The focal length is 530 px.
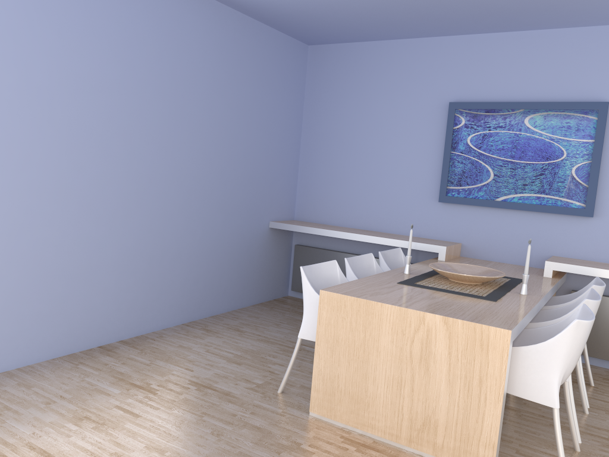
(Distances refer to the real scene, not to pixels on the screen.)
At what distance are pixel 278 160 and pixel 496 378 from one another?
3.44 meters

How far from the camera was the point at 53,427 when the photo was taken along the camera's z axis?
102 inches

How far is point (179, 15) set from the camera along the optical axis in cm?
403

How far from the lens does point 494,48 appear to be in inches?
180

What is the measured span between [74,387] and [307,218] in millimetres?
3116

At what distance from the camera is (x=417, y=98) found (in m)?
4.96

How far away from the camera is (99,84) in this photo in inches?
138

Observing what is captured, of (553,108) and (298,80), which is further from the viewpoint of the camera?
(298,80)

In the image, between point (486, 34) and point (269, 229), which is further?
point (269, 229)

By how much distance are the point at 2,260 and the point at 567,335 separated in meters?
3.08

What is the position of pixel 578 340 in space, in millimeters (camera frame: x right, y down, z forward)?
(1268, 515, 2437)

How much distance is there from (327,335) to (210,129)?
2.32 meters

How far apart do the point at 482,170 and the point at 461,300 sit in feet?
6.66

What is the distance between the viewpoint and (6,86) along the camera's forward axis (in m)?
3.01

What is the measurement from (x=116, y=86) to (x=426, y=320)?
259 centimetres

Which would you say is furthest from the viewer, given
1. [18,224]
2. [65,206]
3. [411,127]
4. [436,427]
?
[411,127]

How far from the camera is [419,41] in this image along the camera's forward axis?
4.94m

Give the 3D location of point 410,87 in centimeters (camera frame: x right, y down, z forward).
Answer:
(100, -133, 500)

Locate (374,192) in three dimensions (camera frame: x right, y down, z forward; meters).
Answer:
(0.70, -0.36, 5.23)

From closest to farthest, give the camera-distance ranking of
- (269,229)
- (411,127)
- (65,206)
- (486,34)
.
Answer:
(65,206) → (486,34) → (411,127) → (269,229)

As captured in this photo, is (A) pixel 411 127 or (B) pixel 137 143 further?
(A) pixel 411 127

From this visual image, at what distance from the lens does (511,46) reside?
451 cm

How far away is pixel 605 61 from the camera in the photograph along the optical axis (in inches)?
163
